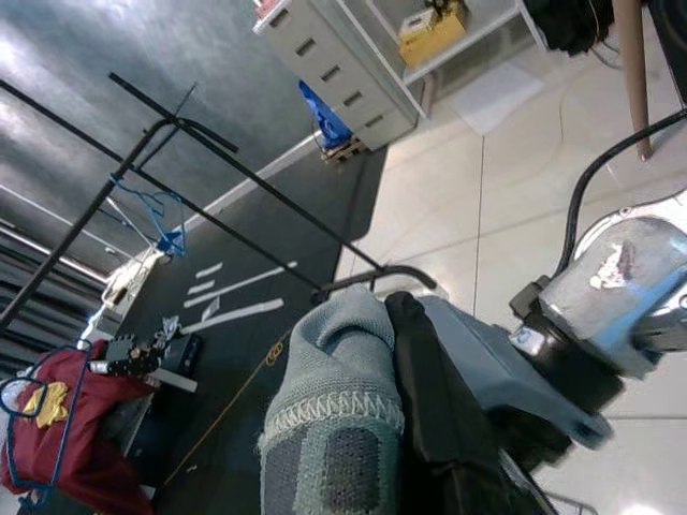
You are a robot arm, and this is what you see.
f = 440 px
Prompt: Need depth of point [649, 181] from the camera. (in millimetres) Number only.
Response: 1020

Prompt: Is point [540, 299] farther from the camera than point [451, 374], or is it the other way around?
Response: point [540, 299]

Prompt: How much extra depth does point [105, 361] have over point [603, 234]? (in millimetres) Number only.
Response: 1364

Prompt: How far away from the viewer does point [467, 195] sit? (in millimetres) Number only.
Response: 1393

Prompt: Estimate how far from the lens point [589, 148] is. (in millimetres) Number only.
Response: 1175

